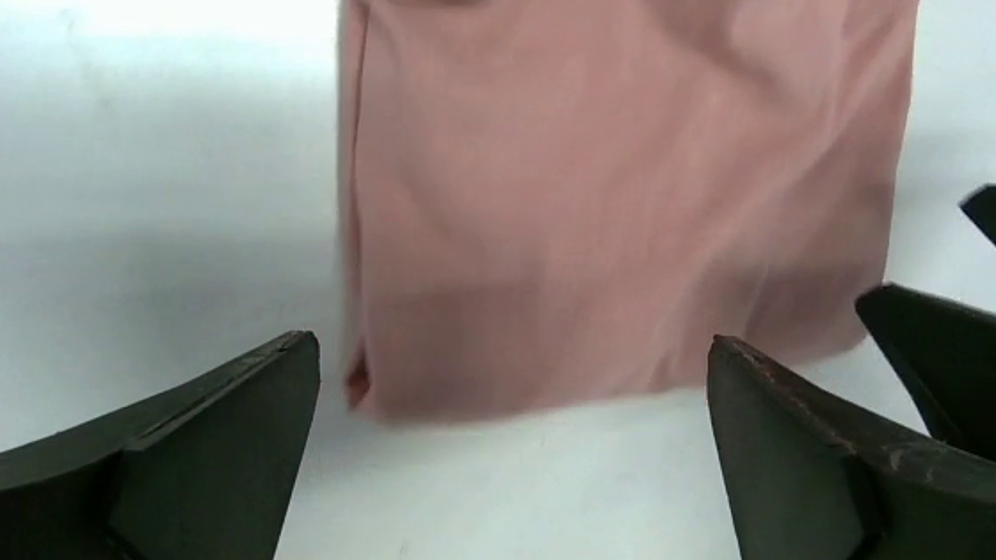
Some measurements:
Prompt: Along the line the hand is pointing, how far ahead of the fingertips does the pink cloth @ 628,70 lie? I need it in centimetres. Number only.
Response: 13.7

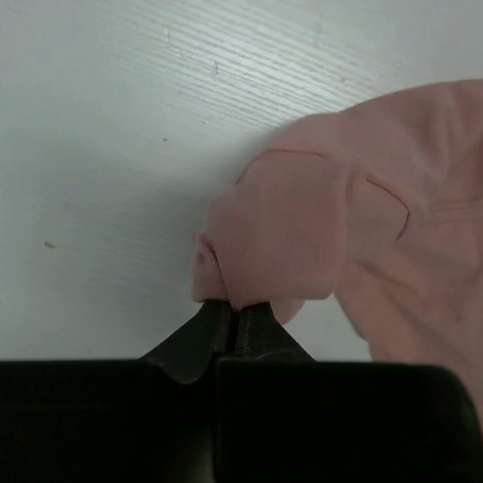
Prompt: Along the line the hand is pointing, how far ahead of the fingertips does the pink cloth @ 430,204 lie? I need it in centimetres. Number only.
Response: 9.5

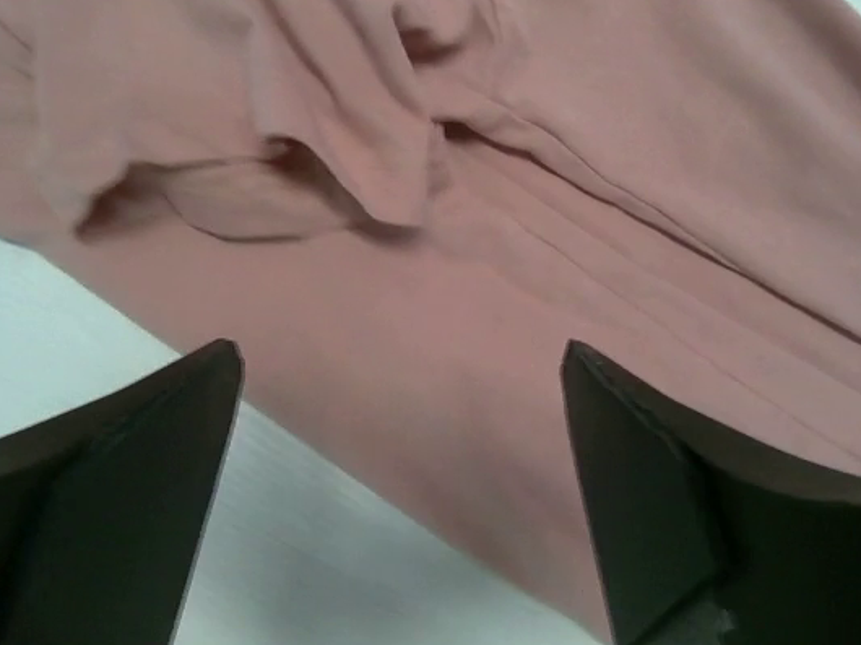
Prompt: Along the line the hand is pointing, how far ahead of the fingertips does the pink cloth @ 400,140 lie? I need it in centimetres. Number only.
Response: 10.5

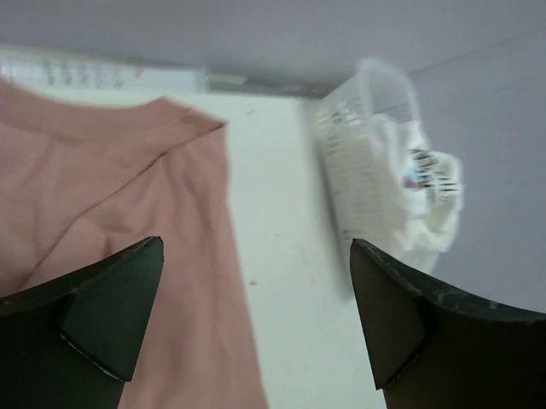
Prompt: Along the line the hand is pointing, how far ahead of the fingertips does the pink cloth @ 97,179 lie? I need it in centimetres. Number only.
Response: 10.4

